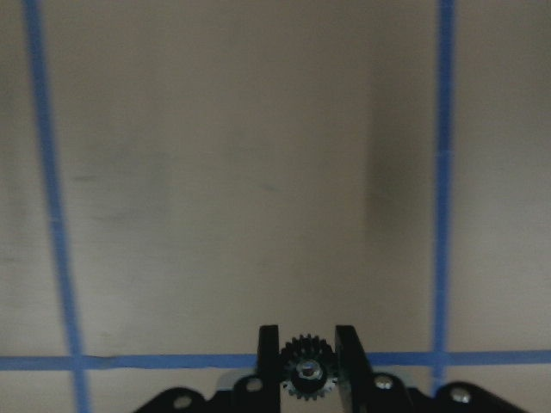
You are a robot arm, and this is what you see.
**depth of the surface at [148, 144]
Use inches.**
9.4

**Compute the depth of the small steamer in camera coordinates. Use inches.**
not in view

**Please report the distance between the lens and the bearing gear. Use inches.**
6.0

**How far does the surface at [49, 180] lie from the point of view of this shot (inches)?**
9.5

